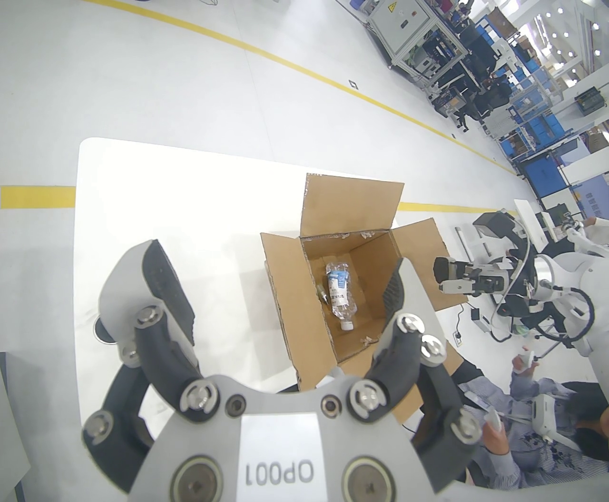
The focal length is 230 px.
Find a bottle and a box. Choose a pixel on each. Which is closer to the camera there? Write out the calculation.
Bottle: pixel (339, 279), depth ≈ 59.5 cm
Box: pixel (348, 215), depth ≈ 48.6 cm
Comparison: 48.6 < 59.5
Answer: box
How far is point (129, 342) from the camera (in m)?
0.08
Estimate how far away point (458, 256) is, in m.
2.69
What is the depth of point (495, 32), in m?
4.21
